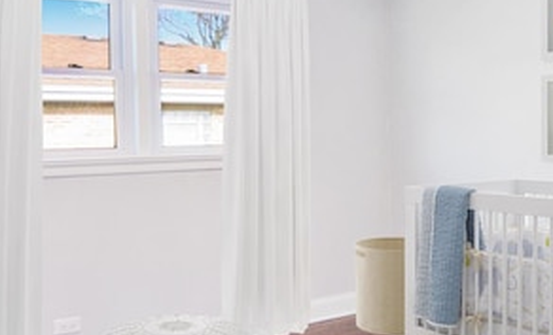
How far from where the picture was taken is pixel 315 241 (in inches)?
164

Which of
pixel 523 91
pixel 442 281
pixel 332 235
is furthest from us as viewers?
pixel 332 235

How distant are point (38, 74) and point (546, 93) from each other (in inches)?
92.6

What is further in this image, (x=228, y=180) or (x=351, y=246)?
(x=351, y=246)

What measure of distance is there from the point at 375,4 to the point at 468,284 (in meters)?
2.13

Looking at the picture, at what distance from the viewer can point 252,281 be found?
3661 millimetres

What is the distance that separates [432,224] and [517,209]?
41 centimetres

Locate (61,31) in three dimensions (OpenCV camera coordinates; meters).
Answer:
(-1.02, -0.66, 3.48)

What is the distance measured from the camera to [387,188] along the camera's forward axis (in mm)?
4424

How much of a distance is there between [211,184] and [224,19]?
915 millimetres

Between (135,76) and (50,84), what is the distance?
1.29 feet

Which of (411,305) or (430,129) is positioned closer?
(411,305)

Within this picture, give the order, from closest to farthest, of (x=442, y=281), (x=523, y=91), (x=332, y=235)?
(x=442, y=281) < (x=523, y=91) < (x=332, y=235)

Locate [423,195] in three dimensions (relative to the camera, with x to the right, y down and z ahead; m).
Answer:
(0.63, 0.12, 2.96)

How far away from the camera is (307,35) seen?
12.6 feet

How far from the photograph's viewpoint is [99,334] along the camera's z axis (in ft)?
11.6

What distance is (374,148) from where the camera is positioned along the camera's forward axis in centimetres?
436

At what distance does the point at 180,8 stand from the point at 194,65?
31cm

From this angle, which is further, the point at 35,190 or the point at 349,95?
the point at 349,95

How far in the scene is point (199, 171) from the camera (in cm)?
378

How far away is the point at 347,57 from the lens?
422cm

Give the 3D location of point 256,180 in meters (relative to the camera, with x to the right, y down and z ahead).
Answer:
(-0.09, 0.06, 3.65)

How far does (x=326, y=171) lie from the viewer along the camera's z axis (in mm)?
4172
